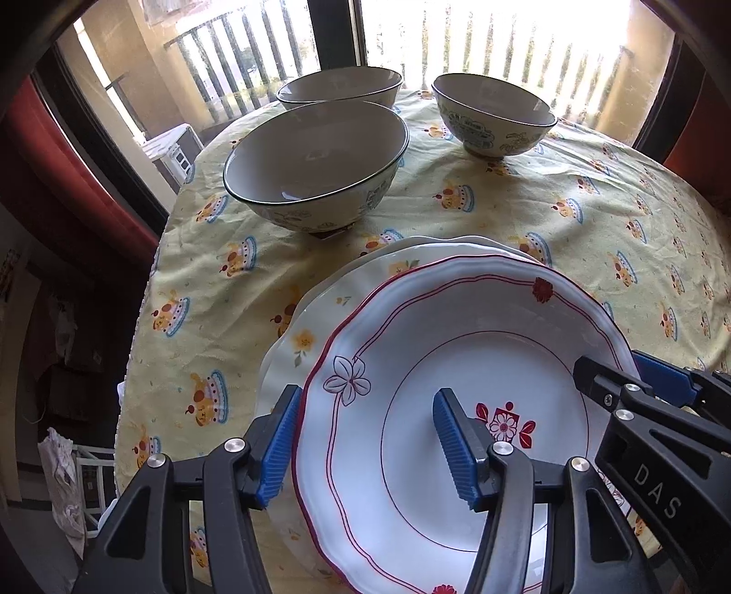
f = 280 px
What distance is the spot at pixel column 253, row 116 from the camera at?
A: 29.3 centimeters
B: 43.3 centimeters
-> A: 29.3 centimeters
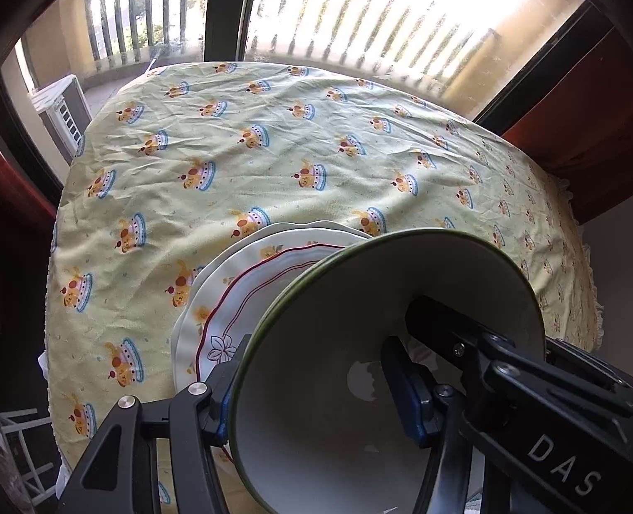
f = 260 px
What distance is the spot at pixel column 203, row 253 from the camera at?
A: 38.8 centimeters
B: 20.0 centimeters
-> B: 20.0 centimeters
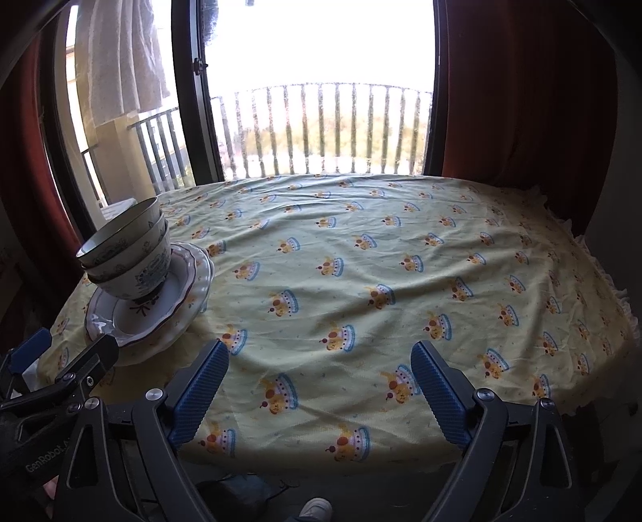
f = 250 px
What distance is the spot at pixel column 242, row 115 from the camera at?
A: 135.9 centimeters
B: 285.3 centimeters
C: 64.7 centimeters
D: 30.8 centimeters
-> C: 64.7 centimeters
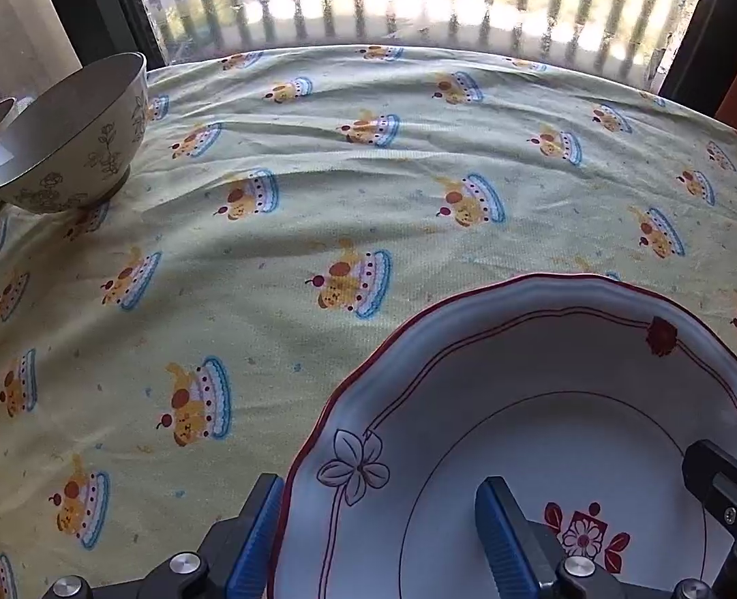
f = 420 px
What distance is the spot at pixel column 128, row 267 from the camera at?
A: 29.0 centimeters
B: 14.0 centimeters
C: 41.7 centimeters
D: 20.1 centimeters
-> D: 20.1 centimeters
